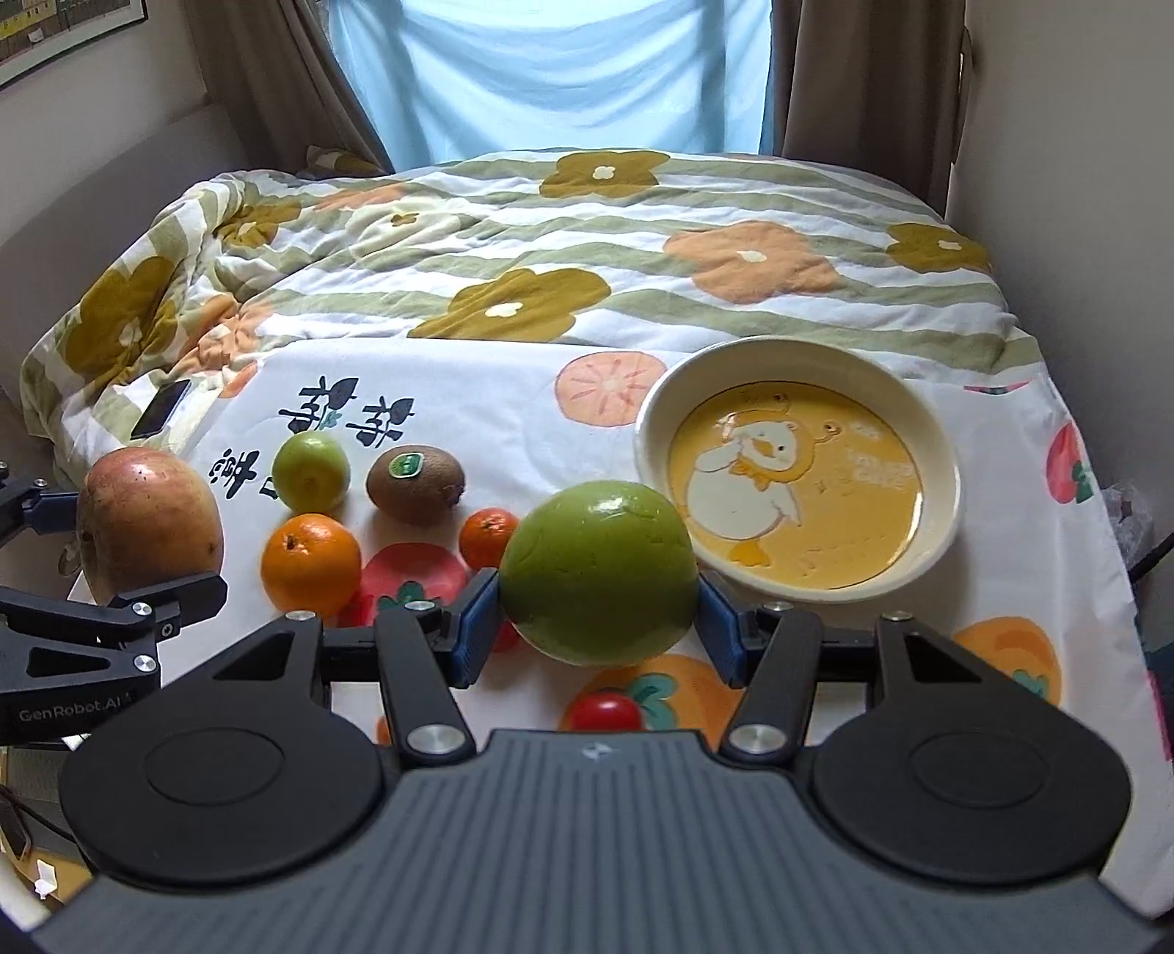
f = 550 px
- estimated width of the green fruit near <601, 568> (inches): 1.9
- nearer of the dark phone near <165, 402> and the green fruit near <601, 568>: green fruit
